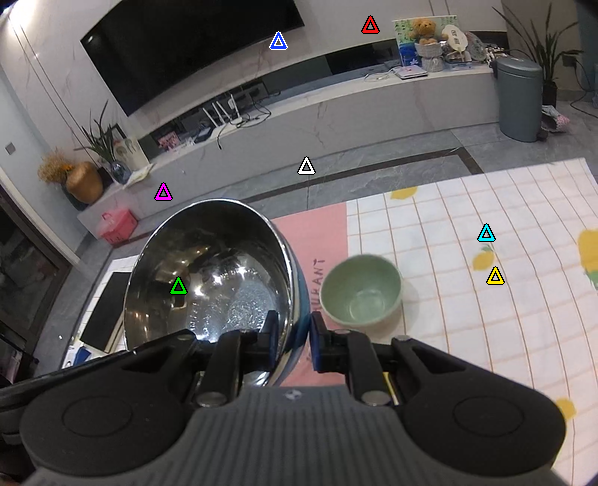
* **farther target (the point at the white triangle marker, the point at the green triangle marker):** the point at the white triangle marker
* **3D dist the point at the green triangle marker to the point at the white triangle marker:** 1386 millimeters
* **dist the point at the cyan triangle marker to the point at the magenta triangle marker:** 1799 millimeters
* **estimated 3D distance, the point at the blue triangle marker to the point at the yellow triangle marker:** 1491 millimeters
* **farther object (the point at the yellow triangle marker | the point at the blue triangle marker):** the point at the blue triangle marker
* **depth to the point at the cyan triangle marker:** 347 millimeters
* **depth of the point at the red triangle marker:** 1057 millimeters
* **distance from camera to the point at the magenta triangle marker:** 1683 millimeters
